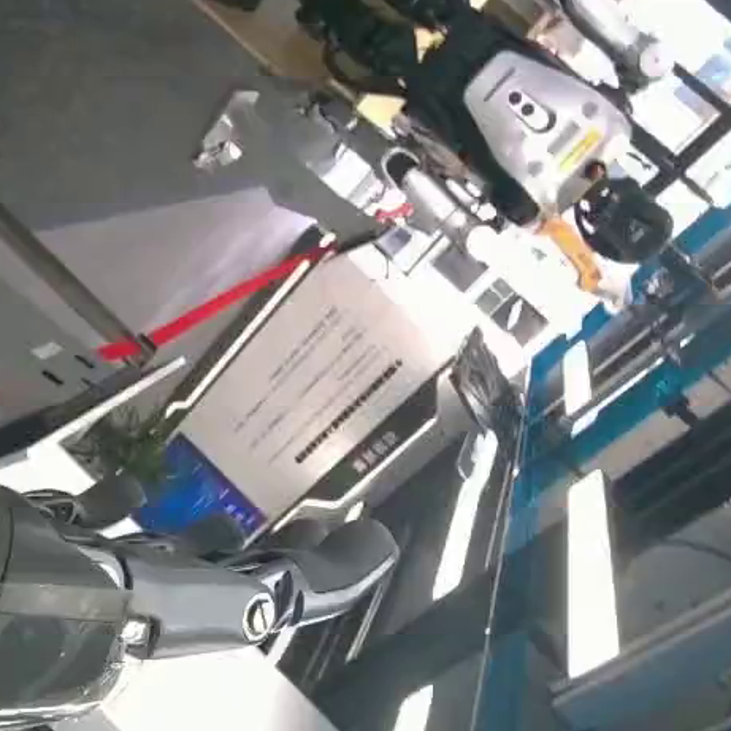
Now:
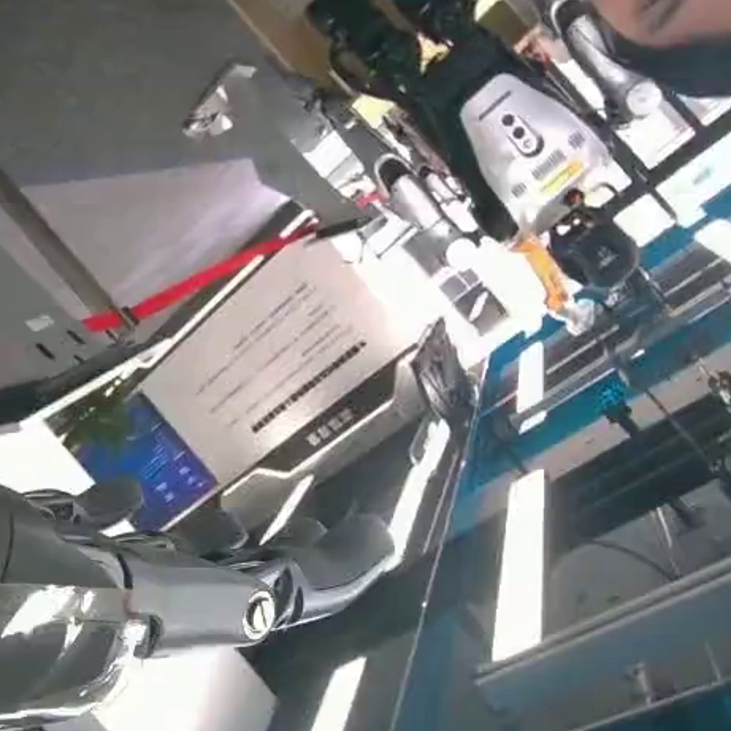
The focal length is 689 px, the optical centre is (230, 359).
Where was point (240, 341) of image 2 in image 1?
[274, 373]
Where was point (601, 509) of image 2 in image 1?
[670, 507]
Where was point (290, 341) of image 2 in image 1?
[326, 368]
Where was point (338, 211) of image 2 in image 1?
[354, 224]
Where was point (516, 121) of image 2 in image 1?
[523, 98]
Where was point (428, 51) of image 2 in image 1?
[424, 41]
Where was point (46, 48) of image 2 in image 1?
[43, 88]
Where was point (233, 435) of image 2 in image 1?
[277, 468]
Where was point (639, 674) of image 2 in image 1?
out of view
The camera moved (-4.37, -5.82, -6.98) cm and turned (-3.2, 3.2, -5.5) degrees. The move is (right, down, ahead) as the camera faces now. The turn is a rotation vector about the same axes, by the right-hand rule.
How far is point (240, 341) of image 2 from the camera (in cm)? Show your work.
In image 1: (274, 373)
Lens distortion: small
Without the rotation = (274, 373) rotated by (3.2, -3.2, 5.5) degrees = (236, 337)
Shift in x = 236 - 240 = -4 px, too small to triangulate
Depth by eye ≈ 878.0 cm
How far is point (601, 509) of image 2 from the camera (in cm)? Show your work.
In image 1: (670, 507)
Lens distortion: small
Without the rotation = (670, 507) rotated by (3.2, -3.2, 5.5) degrees = (600, 501)
Shift in y = 501 - 509 = -8 px, too small to triangulate
Depth by eye ≈ 322.5 cm
